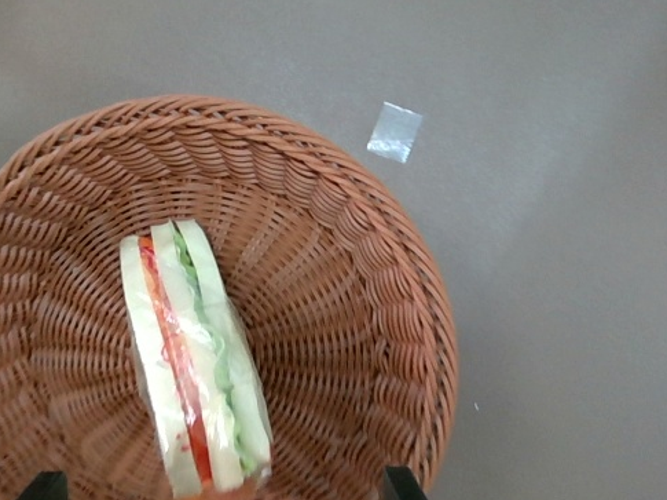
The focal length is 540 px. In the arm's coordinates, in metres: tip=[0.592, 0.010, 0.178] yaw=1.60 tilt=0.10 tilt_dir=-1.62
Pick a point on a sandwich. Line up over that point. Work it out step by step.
Sandwich: at (197, 369)
Spot straight below the gripper: (251, 363)
Offset right in the picture ≈ -0.025 m
Offset up in the picture ≈ -0.001 m
Picture right, in the arm's axes = (cos(yaw), sin(yaw)) = (cos(1.60), sin(1.60)) = (-0.029, 1.000)
Picture up, in the arm's axes = (-sin(yaw), cos(yaw)) = (-1.000, -0.029)
Move = offset right × picture right + offset up × picture up = -0.025 × (-0.029, 1.000) + (-0.001) × (-1.000, -0.029) = (0.002, -0.025) m
Goal = tip + move = (0.592, 0.010) + (0.002, -0.025) = (0.594, -0.015) m
Length of the move = √(0.002² + (-0.025)²) = 0.025 m
Lined up before moving (within 0.02 m)? 0.025 ≥ 0.02, so no
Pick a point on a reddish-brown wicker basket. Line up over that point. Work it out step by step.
Reddish-brown wicker basket: at (334, 285)
Spot straight below the gripper: (251, 363)
Offset right in the picture ≈ 0.042 m
Offset up in the picture ≈ 0.023 m
Picture right, in the arm's axes = (cos(yaw), sin(yaw)) = (cos(1.60), sin(1.60)) = (-0.029, 1.000)
Picture up, in the arm's axes = (-sin(yaw), cos(yaw)) = (-1.000, -0.029)
Move = offset right × picture right + offset up × picture up = 0.042 × (-0.029, 1.000) + 0.023 × (-1.000, -0.029) = (-0.024, 0.041) m
Goal = tip + move = (0.592, 0.010) + (-0.024, 0.041) = (0.568, 0.051) m
Length of the move = √((-0.024)² + 0.041²) = 0.048 m
Lined up before moving (within 0.02 m)? 0.048 ≥ 0.02, so no
